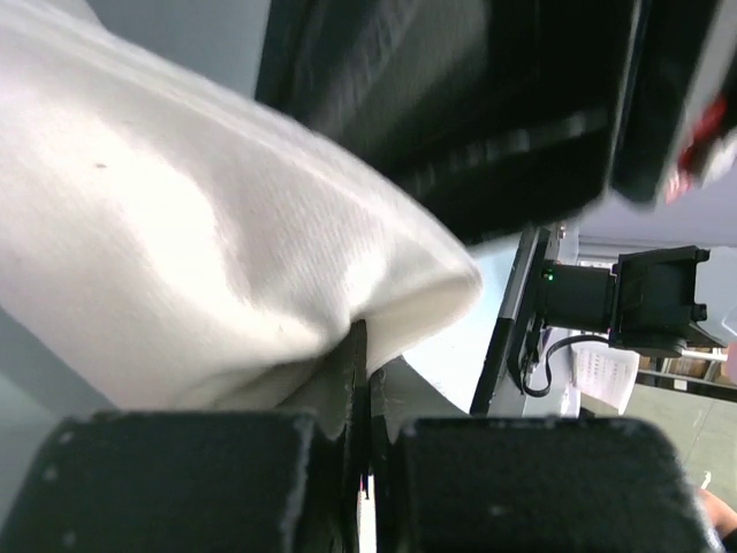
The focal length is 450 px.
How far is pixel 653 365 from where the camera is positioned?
12.702 feet

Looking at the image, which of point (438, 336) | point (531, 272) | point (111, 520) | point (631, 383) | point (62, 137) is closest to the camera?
point (111, 520)

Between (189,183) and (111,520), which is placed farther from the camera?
(189,183)

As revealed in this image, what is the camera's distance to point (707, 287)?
35.0 cm

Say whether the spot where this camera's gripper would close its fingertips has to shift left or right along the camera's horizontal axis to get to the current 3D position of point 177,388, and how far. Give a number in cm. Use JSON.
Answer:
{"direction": "left", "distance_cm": 3.7}

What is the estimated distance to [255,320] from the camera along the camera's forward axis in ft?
0.290

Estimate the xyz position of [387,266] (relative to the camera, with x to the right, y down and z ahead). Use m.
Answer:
(0.003, -0.003, 0.090)

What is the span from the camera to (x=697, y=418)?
12.528 ft

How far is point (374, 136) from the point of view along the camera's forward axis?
0.075 m

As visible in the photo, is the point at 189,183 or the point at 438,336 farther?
the point at 438,336

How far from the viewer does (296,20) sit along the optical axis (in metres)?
0.069

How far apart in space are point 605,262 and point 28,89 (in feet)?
2.791

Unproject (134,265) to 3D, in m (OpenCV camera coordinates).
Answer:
(-0.041, -0.002, 0.077)

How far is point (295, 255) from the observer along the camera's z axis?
8.4 centimetres

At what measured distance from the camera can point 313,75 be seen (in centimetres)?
6.7

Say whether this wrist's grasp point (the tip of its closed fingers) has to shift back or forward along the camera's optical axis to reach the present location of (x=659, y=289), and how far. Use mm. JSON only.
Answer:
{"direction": "forward", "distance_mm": 223}

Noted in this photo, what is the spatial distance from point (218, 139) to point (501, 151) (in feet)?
0.156

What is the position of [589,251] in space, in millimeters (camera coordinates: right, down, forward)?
(383, -50, 791)

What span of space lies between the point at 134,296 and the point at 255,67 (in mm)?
64

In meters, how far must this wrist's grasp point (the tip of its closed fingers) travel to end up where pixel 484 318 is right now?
0.185

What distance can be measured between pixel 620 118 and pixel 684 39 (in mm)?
16

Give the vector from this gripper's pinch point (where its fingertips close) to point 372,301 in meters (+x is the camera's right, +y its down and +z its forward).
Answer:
(0.002, -0.013, -0.052)

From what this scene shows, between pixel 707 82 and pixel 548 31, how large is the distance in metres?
0.025

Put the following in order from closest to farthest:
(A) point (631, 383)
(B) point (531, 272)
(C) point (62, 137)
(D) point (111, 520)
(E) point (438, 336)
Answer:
(D) point (111, 520), (C) point (62, 137), (E) point (438, 336), (B) point (531, 272), (A) point (631, 383)

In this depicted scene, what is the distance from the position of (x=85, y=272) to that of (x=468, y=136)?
0.229ft

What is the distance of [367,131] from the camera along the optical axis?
0.073 metres

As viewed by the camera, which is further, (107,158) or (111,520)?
(107,158)
